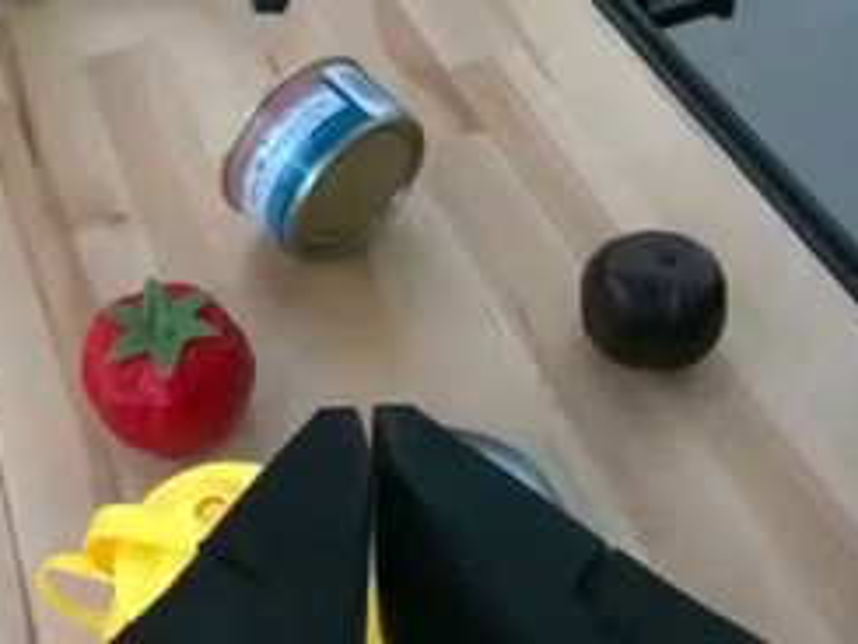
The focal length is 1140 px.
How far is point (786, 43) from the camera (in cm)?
173.9
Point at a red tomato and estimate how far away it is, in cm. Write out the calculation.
Position in the image: (166, 344)
Opposite edges: (105, 308), (228, 431)
Apparent size = √((228 − 105)² + (431 − 308)²) = 174 px
Actual size ≈ 6.7 cm
Depth = focal length × actual size ÷ apparent size = 1140 × 6.7 ÷ 174 = 43.9 cm
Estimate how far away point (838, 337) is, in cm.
46.9
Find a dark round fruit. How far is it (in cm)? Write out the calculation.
Position in the image: (656, 306)
Opposite edges: (583, 301), (726, 301)
Apparent size = 726 − 583 = 143 px
Actual size ≈ 5.4 cm
Depth = focal length × actual size ÷ apparent size = 1140 × 5.4 ÷ 143 = 43.0 cm
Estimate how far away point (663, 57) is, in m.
0.59
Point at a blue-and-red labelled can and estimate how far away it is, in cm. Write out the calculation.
Position in the image: (330, 148)
Opposite edges: (259, 225), (390, 94)
Apparent size = √((390 − 259)² + (225 − 94)²) = 185 px
Actual size ≈ 7.7 cm
Depth = focal length × actual size ÷ apparent size = 1140 × 7.7 ÷ 185 = 47.4 cm
